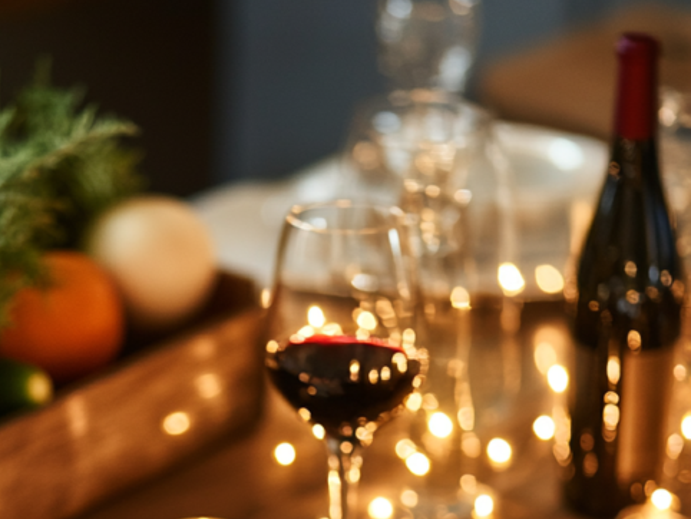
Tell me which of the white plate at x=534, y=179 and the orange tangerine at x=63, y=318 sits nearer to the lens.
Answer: orange tangerine
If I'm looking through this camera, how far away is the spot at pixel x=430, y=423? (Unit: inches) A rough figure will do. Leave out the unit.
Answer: 50
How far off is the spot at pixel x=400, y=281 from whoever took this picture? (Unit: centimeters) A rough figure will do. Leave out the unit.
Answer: 109
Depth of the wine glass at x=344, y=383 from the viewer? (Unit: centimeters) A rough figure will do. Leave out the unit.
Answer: 109
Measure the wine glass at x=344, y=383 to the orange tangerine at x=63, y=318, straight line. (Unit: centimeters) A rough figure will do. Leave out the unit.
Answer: 22
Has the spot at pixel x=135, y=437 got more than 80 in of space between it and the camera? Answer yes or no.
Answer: No
